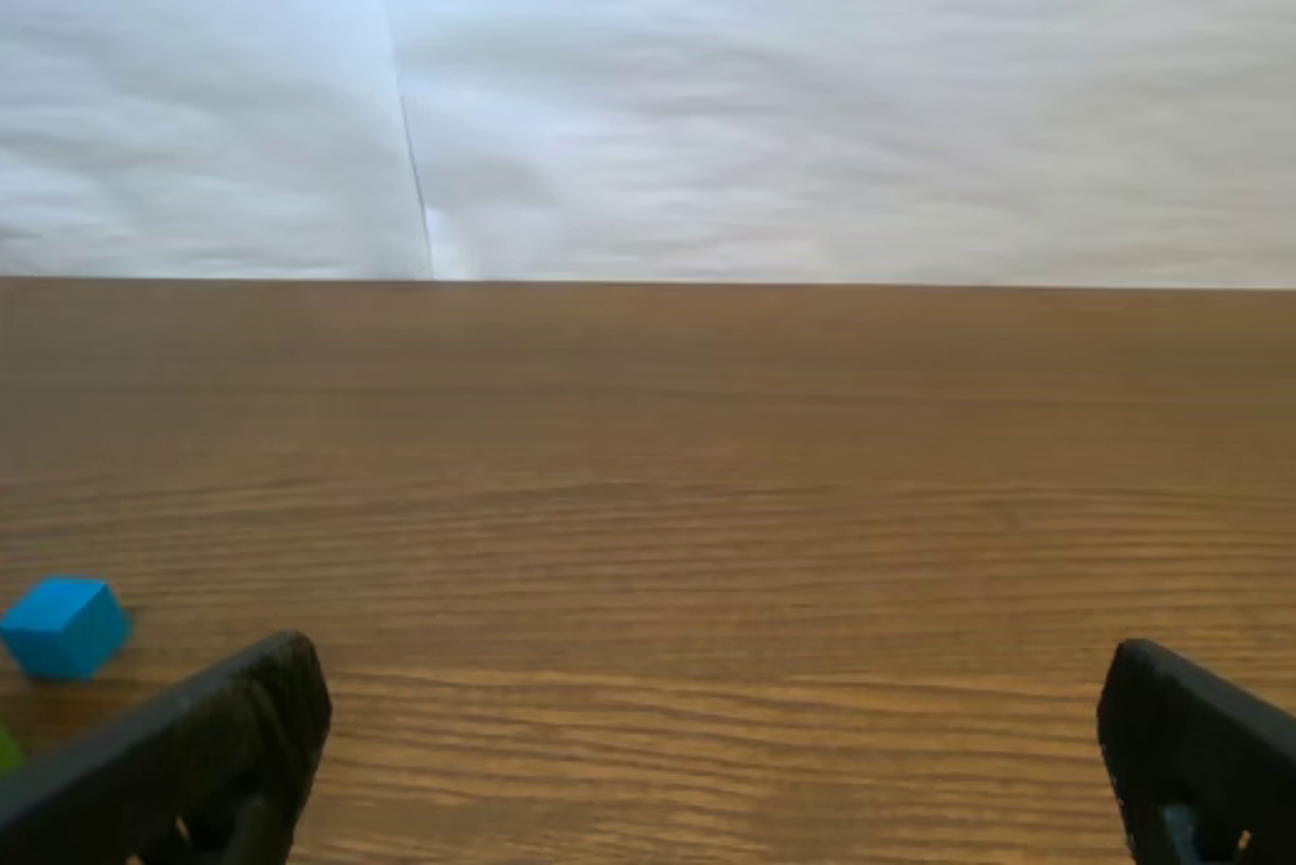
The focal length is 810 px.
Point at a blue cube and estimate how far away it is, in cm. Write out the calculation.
Pixel: (60, 627)
Edges: (30, 591), (103, 665)
Span in pixels = √((103 − 30)² + (665 − 591)²) = 104 px
True span ≈ 3.9 cm
Distance from the camera = focal length × true span ÷ span in pixels = 810 × 3.9 ÷ 104 = 30.4 cm
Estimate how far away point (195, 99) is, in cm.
57.0
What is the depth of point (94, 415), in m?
0.474
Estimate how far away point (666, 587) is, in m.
0.356
